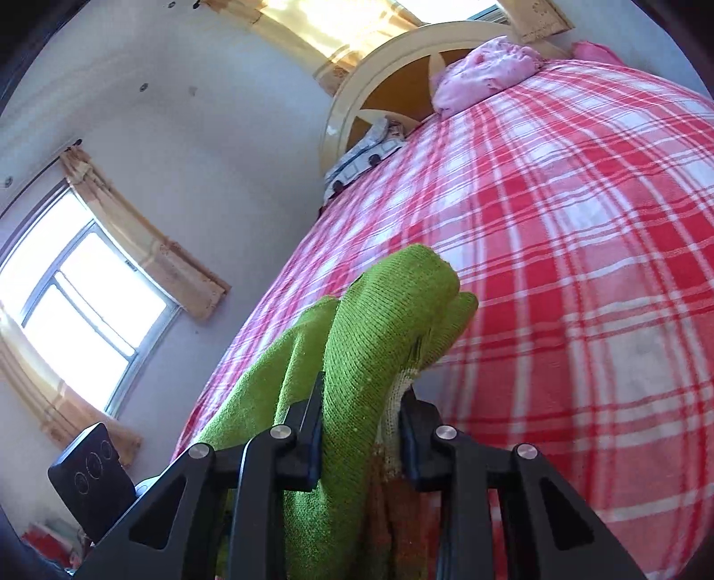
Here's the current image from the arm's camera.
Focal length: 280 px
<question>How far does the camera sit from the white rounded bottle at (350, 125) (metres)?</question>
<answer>I don't see the white rounded bottle anywhere in the frame.</answer>
<question>How far back from the lens is the surface at (408, 204) (metres)?</question>
<answer>0.52 m</answer>
<question>Distance from the garment at (384, 321) to the surface at (204, 142) (metres)?</question>
<answer>2.59 m</answer>
